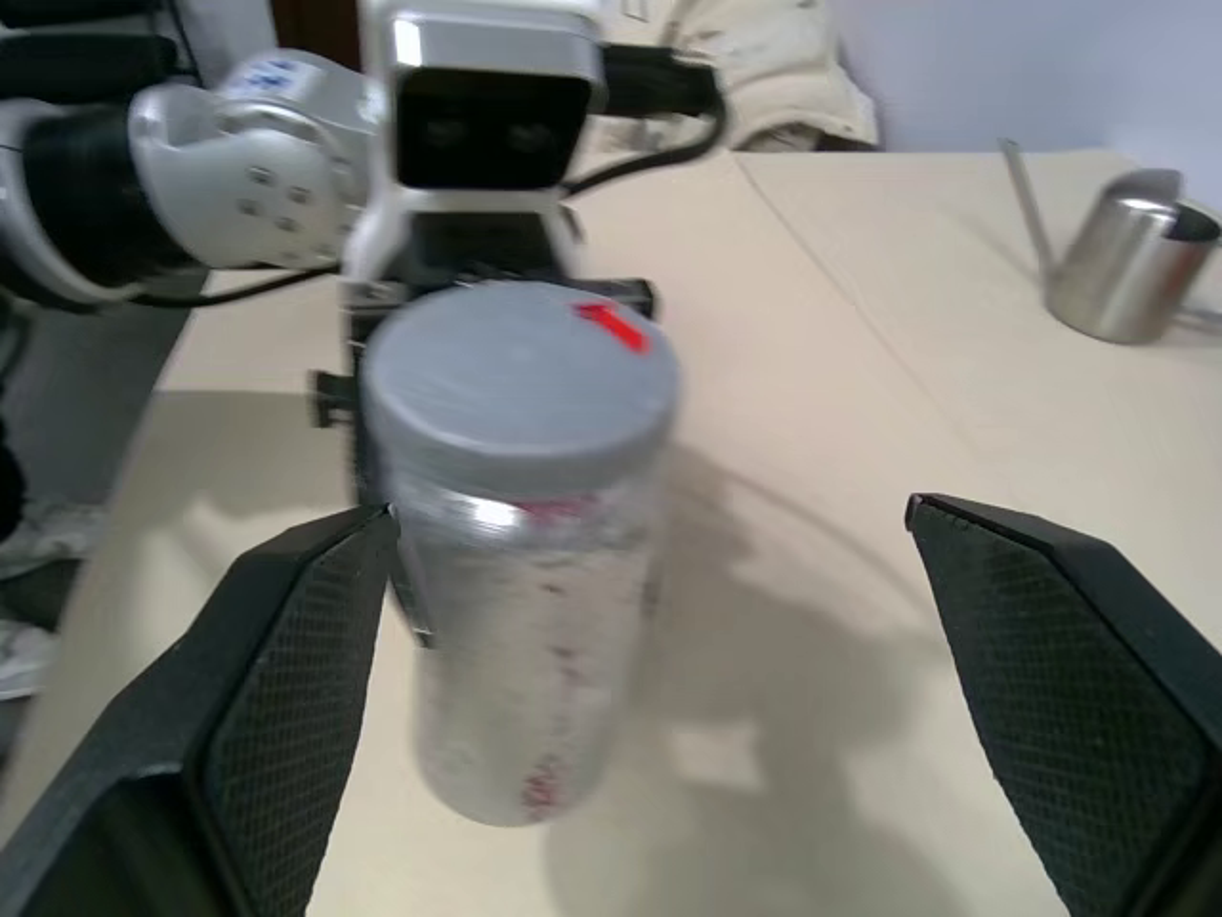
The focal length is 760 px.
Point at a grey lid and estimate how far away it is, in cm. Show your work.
Location: (499, 390)
Opposite edges: (363, 390), (676, 390)
Span in the image = 676 − 363 = 313 px
Physical span ≈ 4.5 cm
Distance = focal length × physical span ÷ span in the image = 760 × 4.5 ÷ 313 = 10.9 cm
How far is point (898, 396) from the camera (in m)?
0.421
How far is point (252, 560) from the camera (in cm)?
7.5
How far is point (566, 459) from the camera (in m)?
0.101
